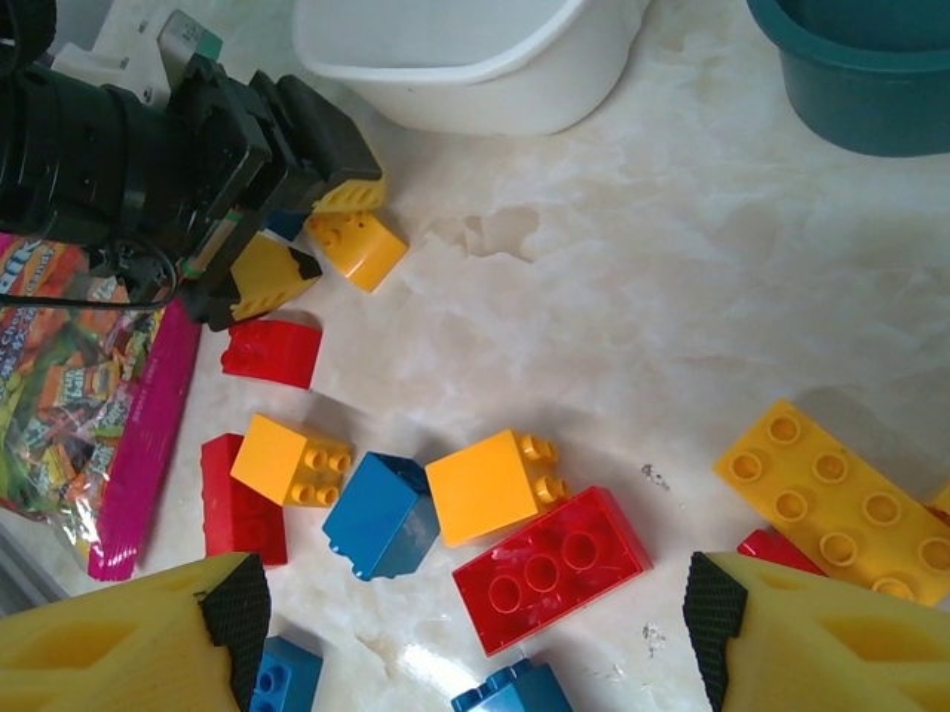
Question: To correct an aim that landed on the red plastic brick at [582, 549] when the red lego at [272, 349] was the target, which way in the image should it move, left or right? Return JSON.
Answer: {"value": "left"}

Question: Panning which way, right or left, would bring the red lego at [272, 349] through the centre of the view before it exits? Return JSON.
Answer: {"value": "left"}

Question: The arm nudges the red plastic brick at [582, 549] directly toward the small blue plastic brick at [380, 525]. In which image direction does the red plastic brick at [582, 549] move, right or left? Return JSON.
Answer: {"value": "left"}

